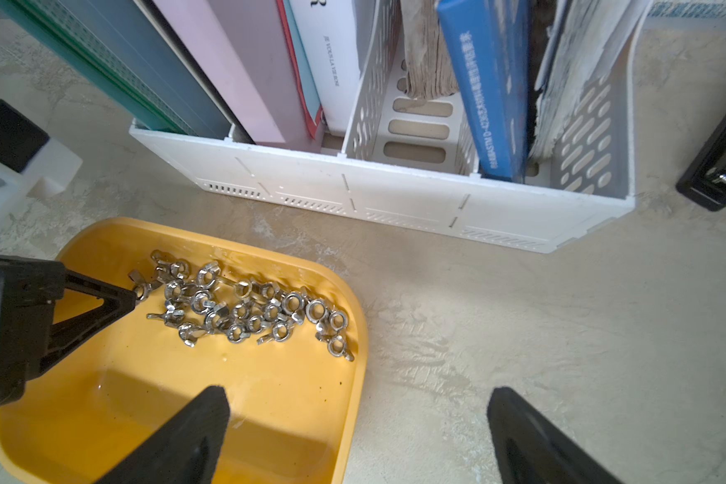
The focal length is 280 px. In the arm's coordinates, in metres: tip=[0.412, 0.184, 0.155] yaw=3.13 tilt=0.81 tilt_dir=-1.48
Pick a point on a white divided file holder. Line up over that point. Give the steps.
White divided file holder: at (432, 195)
Spot straight below the gripper: (376, 376)
Error right in the image ≈ 0.042 m
Error up in the image ≈ 0.108 m
Image right, in the arm's axes = (cos(yaw), sin(yaw)) = (cos(3.13), sin(3.13)) = (-1.000, 0.012)
Image up, in the arm's axes = (-sin(yaw), cos(yaw)) = (-0.012, -1.000)
Move = error right × image right + error up × image up = 0.042 × (-1.000, 0.012) + 0.108 × (-0.012, -1.000) = (-0.043, -0.107) m
New position = tip + move = (0.412, 0.184) + (-0.043, -0.107) = (0.369, 0.077) m
Distance to move = √((-0.043)² + (-0.107)²) = 0.115 m
Already lined up (within 0.02 m)? 0.115 ≥ 0.02, so no
